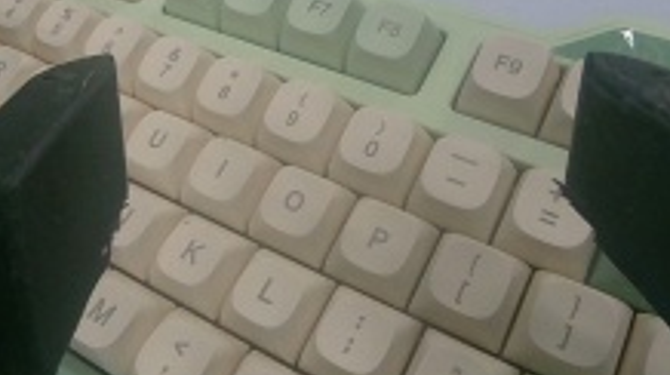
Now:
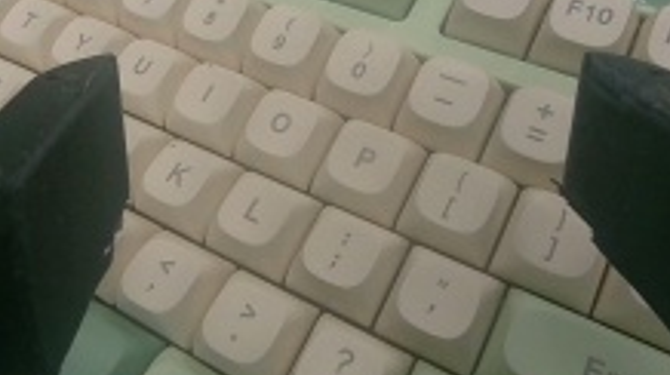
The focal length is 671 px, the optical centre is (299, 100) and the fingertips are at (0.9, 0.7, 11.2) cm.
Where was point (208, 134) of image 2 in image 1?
[223, 210]
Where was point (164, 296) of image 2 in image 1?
out of view
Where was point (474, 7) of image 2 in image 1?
[485, 85]
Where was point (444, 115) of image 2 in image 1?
[456, 196]
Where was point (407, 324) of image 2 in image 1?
out of view
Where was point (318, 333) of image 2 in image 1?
out of view
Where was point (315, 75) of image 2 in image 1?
[327, 152]
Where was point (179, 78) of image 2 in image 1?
[194, 152]
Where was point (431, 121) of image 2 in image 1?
[443, 202]
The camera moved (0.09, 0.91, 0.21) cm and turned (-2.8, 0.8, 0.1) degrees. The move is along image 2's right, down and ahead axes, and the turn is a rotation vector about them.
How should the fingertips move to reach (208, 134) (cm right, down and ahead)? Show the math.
Match in image 1: (223, 210)
Lens distortion: small
Corrected for the turn = (223, 210) rotated by (2.8, -0.8, -0.1) degrees = (214, 177)
Parallax in y = 177 − 134 = 43 px
Pixels from centre = 177 − 100 = 77 px
Depth = (focal length × move down − pixels from centre × move ahead) ÷ parallax = (671 × 0.91 − 77 × 0.21) ÷ 43 = (610.61 − 16.17) ÷ 43 = 594.44 ÷ 43 = 13.8 cm
Right of the camera = (x − centre x) × depth ÷ focal length = (208 − 299) × 13.8 ÷ 671 = -1.9 cm
Down from the camera = (y − centre y) × depth ÷ focal length = (134 − 100) × 13.8 ÷ 671 = 0.7 cm
Offset = (right, down, depth) − fingertips = (-1.9, 0.7, 13.8) − (0.9, 0.7, 11.2) = (-2.8, 0.0, 2.6) cm
Between the fingers? no
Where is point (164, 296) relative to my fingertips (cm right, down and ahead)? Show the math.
Match in image 1: out of view, so can't triangulate
Estimated depth ≈ 12.1 cm
Right of the camera = (x − centre x) × depth ÷ focal length = (164 − 299) × 12.1 ÷ 671 = -2.4 cm
Down from the camera = (y − centre y) × depth ÷ focal length = (296 − 100) × 12.1 ÷ 671 = 3.5 cm
Offset = (right, down, depth) − fingertips = (-2.4, 3.5, 12.1) − (0.9, 0.7, 11.2) = (-3.3, 2.8, 0.9) cm
Between the fingers? no
